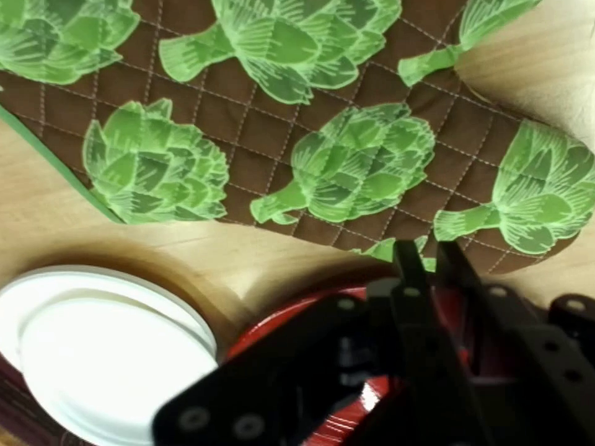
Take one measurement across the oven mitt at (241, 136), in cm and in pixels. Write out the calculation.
Actual size ≈ 25.9 cm
Edges: (23, 136), (570, 136)
Size in the image = 570 - 23 = 547 px
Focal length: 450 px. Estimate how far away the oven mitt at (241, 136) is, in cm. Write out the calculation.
Distance from the camera = focal length · actual size / size in the image = 450 · 25.9 / 547 = 21.3 cm
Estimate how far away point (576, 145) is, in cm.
21.7
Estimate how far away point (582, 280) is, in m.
0.303
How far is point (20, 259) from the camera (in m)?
0.299
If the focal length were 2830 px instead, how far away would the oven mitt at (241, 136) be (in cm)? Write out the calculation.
Distance from the camera = focal length · actual size / size in the image = 2830 · 25.9 / 547 = 134.0 cm
